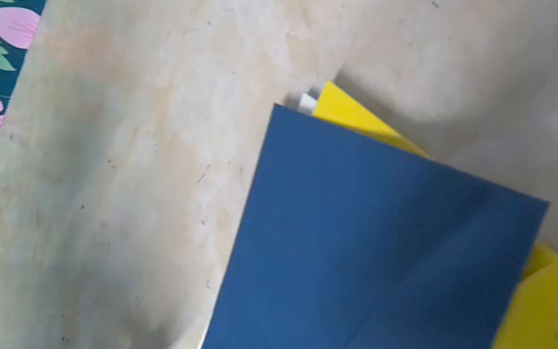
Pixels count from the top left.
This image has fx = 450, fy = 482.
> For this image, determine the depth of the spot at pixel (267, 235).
5.9 inches
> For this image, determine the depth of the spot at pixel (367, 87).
6.2 inches
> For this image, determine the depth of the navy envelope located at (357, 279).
4.8 inches
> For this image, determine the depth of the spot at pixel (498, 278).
3.8 inches
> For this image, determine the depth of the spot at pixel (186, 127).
9.4 inches
